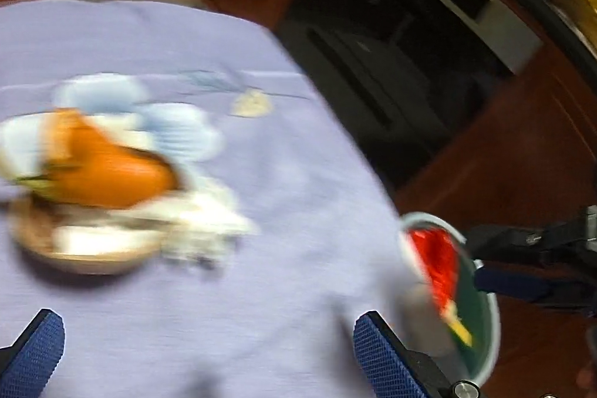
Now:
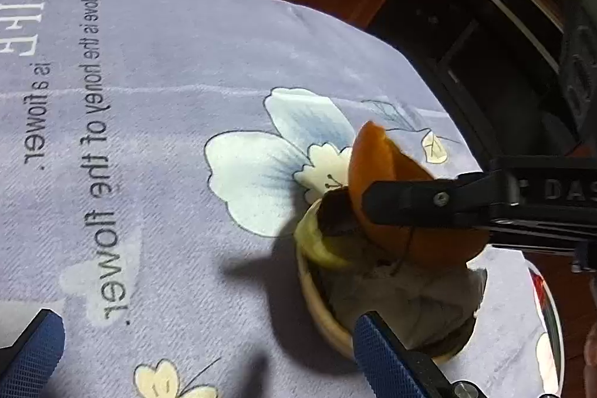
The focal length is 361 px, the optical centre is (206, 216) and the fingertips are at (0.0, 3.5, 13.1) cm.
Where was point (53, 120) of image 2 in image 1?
out of view
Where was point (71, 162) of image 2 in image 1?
out of view
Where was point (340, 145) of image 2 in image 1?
[121, 113]
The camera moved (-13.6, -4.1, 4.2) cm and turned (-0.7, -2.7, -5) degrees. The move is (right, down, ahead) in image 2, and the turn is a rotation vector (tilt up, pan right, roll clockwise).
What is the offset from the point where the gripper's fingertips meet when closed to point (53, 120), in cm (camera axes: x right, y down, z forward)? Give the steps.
In image 1: out of view, so can't triangulate
Depth by eye ≈ 17.0 cm
Right of the camera ≈ -7.9 cm
Down from the camera ≈ -5.0 cm
From the fingertips = (right, down, depth) - fingertips = (-7.9, -5.0, 17.0) - (0.0, 3.5, 13.1) = (-7.9, -8.5, 3.9) cm
If I closed now, would that point be between the fingertips? no
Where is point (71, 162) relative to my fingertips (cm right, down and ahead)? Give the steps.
In image 1: out of view, so can't triangulate
Depth by eye ≈ 16.2 cm
Right of the camera ≈ -6.4 cm
Down from the camera ≈ -2.6 cm
From the fingertips = (right, down, depth) - fingertips = (-6.4, -2.6, 16.2) - (0.0, 3.5, 13.1) = (-6.4, -6.1, 3.1) cm
If I closed now, would that point be between the fingertips? no
